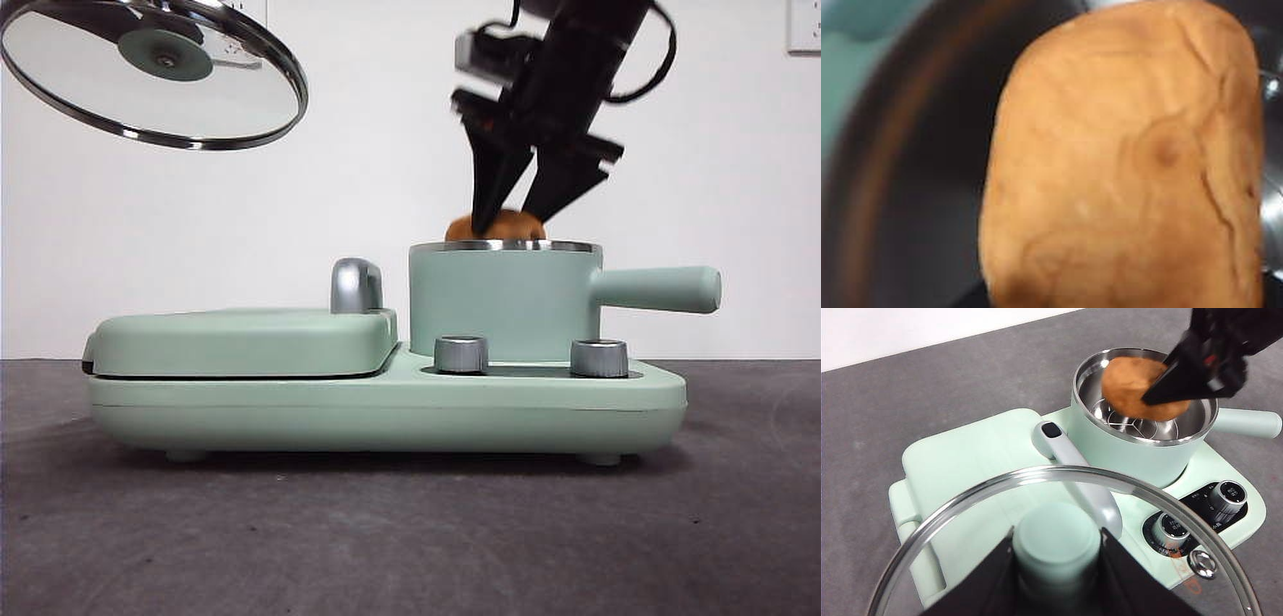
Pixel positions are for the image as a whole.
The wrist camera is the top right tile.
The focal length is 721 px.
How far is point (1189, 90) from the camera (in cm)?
10.8
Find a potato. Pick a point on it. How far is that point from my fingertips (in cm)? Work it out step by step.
Where the fingertips would meet: at (1131, 299), depth ≈ 12.3 cm
Potato: at (1131, 255), depth ≈ 9.8 cm
Ahead = object depth - fingertip depth = 9.8 - 12.3 = -2.5 cm
Right of the fingertips ≈ 0.0 cm
Down from the fingertips ≈ -1.2 cm
Total distance = √(ahead² + right² + down²) = √((-2.5)² + 0.0² + (-1.2)²) = 2.8 cm
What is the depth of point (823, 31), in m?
0.169
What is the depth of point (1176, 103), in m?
0.107
